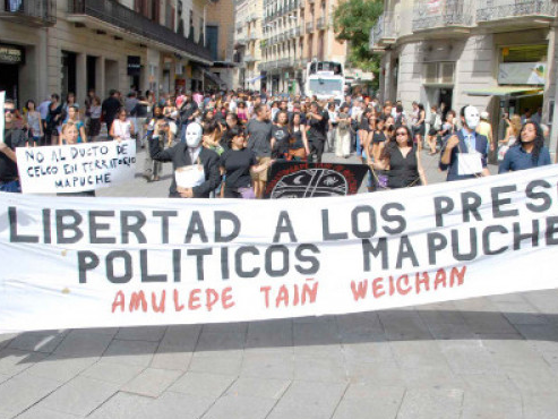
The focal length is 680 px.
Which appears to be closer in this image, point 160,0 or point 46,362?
point 46,362

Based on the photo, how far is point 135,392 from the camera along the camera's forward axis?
14.5 ft

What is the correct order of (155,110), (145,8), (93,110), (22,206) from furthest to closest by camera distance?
1. (145,8)
2. (93,110)
3. (155,110)
4. (22,206)

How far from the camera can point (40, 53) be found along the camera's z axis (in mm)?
21432

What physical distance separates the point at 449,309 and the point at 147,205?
3.02m

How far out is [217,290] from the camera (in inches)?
188

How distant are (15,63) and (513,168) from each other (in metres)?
17.7

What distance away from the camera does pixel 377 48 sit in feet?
121

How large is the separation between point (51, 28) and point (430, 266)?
789 inches

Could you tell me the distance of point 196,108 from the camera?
730 inches

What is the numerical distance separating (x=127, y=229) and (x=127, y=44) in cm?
2916

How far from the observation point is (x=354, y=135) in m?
22.2

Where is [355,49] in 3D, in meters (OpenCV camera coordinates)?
(5.27, -10.96, 46.37)

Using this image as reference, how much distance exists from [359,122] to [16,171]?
1451cm

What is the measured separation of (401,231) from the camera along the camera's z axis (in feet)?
16.0

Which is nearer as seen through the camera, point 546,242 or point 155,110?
point 546,242

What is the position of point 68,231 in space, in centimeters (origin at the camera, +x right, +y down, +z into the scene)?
(-143, 15, 467)

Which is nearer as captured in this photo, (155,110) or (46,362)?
(46,362)

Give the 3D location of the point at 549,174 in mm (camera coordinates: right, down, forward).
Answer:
(1968, -251, 4883)

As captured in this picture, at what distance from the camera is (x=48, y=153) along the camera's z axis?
22.7ft

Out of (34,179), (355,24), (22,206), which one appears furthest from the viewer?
(355,24)

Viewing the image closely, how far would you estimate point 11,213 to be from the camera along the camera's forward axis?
15.0 feet

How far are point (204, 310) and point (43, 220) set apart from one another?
1248mm
